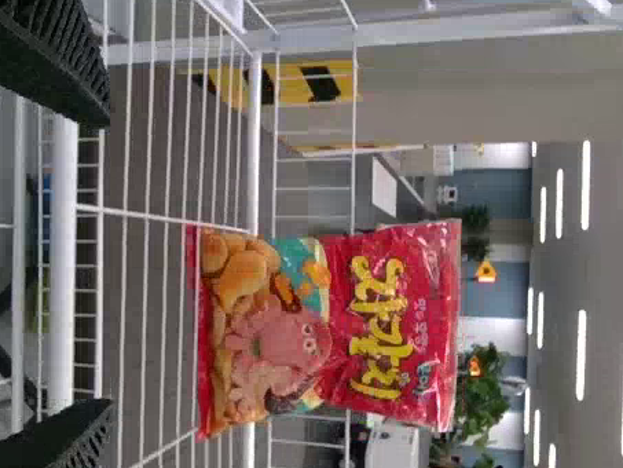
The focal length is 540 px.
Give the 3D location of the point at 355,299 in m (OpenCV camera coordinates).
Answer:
(0.034, 0.051, 0.419)

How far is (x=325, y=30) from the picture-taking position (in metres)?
0.508

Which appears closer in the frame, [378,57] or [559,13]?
[559,13]

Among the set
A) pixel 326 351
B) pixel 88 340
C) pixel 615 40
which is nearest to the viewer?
pixel 326 351

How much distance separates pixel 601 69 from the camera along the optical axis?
4.495ft

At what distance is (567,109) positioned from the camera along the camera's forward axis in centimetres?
169.6

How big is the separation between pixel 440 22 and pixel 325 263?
240 millimetres

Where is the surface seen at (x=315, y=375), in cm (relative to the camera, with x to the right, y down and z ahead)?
(0.3, 11.0, 41.8)

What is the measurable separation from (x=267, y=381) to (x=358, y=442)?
185.78 inches

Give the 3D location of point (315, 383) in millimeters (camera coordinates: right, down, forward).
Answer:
(3, 120, 429)

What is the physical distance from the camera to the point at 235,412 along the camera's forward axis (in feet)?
1.365

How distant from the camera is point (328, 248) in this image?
0.436 meters

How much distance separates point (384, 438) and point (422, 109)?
3.641 meters

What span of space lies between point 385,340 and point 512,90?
4.336 ft

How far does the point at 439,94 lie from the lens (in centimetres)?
157.7

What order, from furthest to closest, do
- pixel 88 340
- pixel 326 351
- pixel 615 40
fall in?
pixel 615 40, pixel 88 340, pixel 326 351

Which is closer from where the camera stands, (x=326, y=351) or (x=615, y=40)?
(x=326, y=351)

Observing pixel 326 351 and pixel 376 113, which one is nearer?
pixel 326 351

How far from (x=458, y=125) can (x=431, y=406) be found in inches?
64.54

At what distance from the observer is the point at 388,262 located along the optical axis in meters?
0.428

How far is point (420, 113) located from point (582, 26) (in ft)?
4.449

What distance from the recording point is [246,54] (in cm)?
52.9

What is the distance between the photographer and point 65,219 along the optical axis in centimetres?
27.7
